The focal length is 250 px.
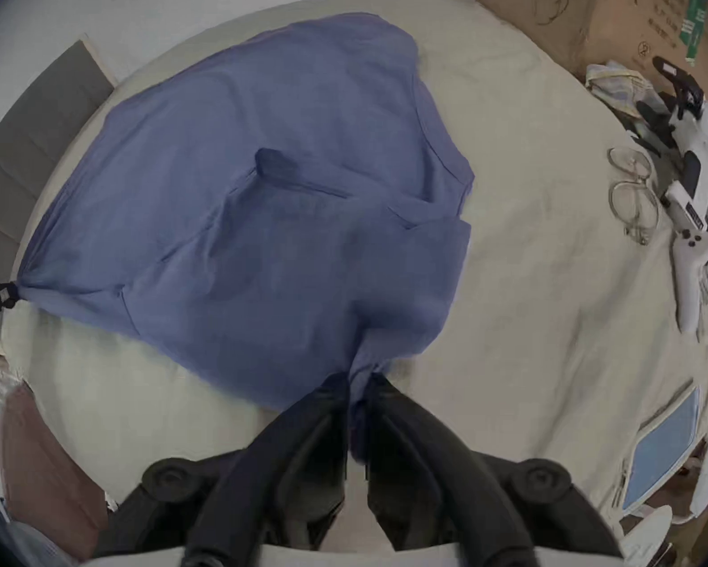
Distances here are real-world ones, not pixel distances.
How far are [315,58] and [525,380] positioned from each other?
0.32 meters

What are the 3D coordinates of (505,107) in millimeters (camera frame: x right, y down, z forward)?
(152, -175, 183)

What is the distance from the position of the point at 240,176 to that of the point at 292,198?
47 mm

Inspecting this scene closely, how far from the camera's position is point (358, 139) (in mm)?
164

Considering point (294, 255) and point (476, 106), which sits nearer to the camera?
point (294, 255)

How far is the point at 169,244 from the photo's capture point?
151 mm

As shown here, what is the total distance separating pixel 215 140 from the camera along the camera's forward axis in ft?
0.56

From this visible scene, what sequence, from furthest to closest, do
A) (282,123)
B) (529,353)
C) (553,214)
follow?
(282,123), (553,214), (529,353)

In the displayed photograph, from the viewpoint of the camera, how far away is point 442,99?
18.9 cm

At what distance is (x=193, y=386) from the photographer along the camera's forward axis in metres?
0.13

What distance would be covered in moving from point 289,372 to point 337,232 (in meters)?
0.08

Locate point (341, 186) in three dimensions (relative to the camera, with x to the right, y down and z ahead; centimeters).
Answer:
(-0.8, -6.2, 15.4)

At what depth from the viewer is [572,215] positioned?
14.3 cm

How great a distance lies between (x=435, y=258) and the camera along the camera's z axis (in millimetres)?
136

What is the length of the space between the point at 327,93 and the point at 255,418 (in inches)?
9.62

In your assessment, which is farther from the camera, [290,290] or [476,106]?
[476,106]

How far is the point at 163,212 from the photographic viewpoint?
0.16 m

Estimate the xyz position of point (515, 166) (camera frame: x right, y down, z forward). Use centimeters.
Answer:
(12.8, -9.1, 16.0)

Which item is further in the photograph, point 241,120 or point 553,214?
point 241,120

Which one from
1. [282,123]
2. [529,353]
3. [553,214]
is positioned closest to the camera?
[529,353]

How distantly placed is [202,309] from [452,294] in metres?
0.15

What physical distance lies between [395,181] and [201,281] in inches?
5.50

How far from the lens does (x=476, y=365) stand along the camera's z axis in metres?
0.12
